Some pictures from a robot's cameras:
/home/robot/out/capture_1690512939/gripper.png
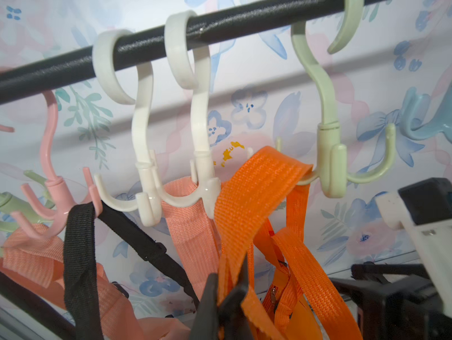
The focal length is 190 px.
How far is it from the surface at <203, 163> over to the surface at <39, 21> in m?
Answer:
roughly 0.31m
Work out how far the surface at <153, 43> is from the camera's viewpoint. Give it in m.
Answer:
roughly 0.12m
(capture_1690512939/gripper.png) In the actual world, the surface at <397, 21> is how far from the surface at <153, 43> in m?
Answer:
roughly 0.40m
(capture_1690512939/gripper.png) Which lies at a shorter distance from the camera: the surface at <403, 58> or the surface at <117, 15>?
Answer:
the surface at <117, 15>
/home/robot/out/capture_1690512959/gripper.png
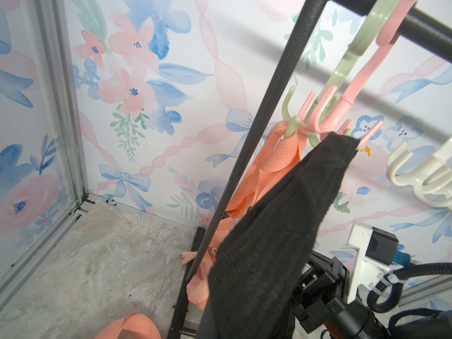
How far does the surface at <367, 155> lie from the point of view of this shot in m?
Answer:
roughly 0.43m
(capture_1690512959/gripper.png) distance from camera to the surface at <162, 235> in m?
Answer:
roughly 0.55m
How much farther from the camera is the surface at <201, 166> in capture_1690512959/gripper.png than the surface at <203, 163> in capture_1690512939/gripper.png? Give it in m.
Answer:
0.34m
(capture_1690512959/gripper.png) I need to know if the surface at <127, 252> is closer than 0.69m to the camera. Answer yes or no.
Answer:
yes
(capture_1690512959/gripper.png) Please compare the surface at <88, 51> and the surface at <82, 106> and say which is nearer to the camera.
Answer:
the surface at <88, 51>
